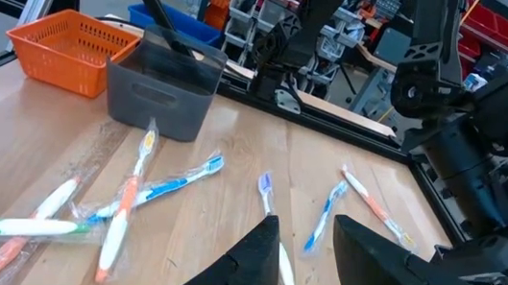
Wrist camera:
> Find: distance between gripper tips and the grey bin at 162,91. (in centimeters) Reply in plain English.
Distance from the fingertips to the grey bin at 162,91: 34.3 cm.
